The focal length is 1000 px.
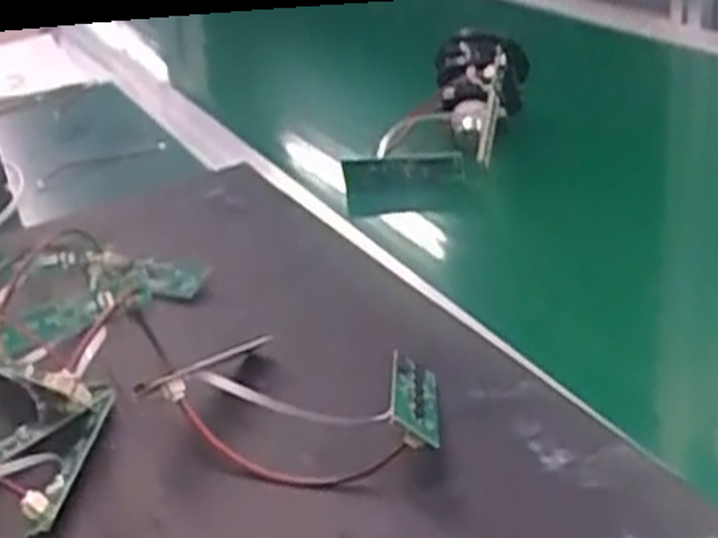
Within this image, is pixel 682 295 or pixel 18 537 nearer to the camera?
pixel 18 537

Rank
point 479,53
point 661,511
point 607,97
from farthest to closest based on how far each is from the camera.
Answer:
point 607,97, point 479,53, point 661,511

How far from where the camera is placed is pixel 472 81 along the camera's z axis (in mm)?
664

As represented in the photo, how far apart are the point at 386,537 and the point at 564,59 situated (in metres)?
0.488

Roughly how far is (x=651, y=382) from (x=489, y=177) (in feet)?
1.359

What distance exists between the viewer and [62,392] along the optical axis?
430 millimetres

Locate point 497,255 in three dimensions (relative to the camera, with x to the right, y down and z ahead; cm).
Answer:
(10.7, -1.0, 77.4)

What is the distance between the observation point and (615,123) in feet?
2.812

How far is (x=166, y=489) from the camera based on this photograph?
411 millimetres

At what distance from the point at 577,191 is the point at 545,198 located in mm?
60

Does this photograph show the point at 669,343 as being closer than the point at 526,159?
No

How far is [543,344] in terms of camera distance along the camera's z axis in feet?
2.913

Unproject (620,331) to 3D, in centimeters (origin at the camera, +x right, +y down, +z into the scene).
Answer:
(25.0, 6.0, 95.3)

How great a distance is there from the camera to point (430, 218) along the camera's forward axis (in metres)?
0.671

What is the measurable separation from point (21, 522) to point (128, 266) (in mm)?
173

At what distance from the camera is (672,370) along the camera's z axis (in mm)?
1017

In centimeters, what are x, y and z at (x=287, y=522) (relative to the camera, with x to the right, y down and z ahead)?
(-2.7, 9.6, 38.2)

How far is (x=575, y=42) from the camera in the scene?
2.506 feet

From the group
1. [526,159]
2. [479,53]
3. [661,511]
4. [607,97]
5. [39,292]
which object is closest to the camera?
[661,511]

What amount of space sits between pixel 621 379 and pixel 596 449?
0.612 m

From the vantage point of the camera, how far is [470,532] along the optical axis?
1.187 ft

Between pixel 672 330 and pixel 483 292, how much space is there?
0.306 meters
